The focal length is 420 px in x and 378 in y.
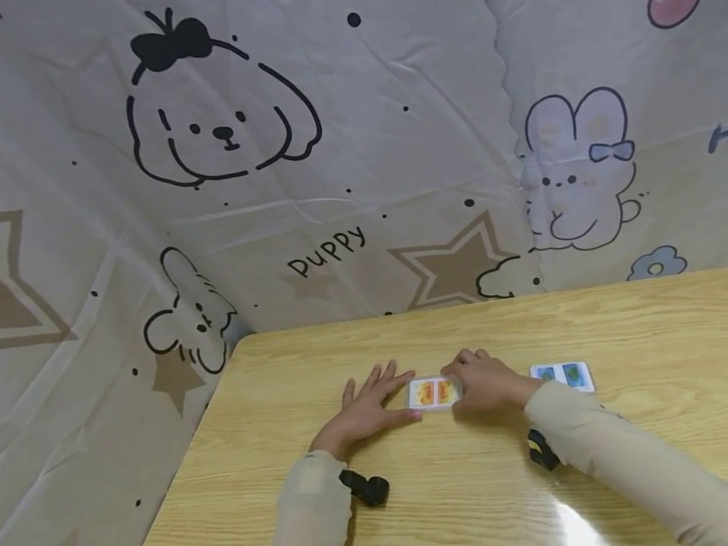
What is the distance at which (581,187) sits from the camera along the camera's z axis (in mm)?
521

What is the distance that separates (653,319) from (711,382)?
0.124 m

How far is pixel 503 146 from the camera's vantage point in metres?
0.505

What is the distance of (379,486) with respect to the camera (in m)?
0.480

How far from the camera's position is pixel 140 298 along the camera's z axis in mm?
640

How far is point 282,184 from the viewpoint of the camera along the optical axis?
576 millimetres

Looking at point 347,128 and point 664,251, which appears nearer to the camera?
point 347,128

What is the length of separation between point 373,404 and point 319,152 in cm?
36.6

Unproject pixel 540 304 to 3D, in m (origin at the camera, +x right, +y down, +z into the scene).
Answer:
(0.285, 0.057, 0.639)

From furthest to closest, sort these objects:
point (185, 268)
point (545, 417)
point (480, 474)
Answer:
1. point (185, 268)
2. point (480, 474)
3. point (545, 417)

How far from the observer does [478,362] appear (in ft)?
1.742

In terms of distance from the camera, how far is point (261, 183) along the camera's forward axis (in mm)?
578

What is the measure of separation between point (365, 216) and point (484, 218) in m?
0.169

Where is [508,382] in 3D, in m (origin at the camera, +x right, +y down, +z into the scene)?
(0.165, 0.140, 0.454)

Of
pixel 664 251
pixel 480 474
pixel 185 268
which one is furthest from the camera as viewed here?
pixel 185 268

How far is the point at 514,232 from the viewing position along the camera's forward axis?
1.914ft

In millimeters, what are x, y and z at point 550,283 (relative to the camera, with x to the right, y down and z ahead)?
(305, 18, 645)

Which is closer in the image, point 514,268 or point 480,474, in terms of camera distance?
point 480,474

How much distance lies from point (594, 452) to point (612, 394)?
7.31 inches

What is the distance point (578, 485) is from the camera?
1.384 ft

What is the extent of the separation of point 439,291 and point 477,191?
0.210 m

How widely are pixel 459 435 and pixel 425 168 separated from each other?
0.387m
